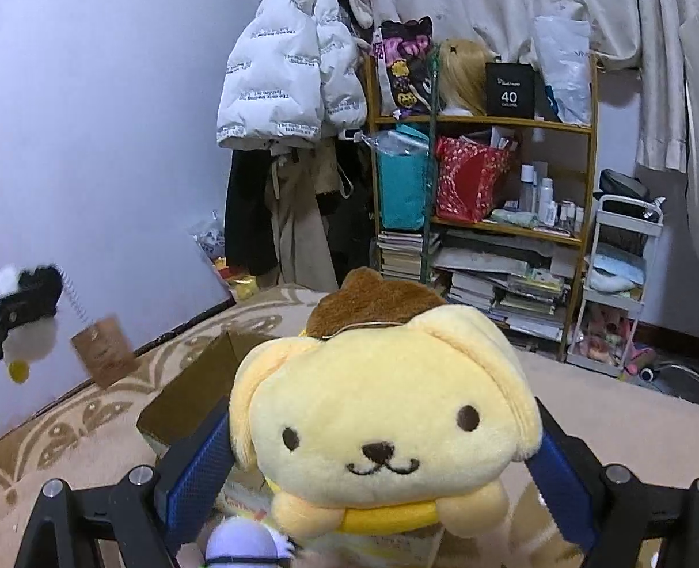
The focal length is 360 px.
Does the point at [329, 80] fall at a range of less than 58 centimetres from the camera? No.
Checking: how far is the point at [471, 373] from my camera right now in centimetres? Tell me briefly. Around 8.3 centimetres.
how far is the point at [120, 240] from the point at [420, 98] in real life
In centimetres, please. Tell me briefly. About 110.4 centimetres.
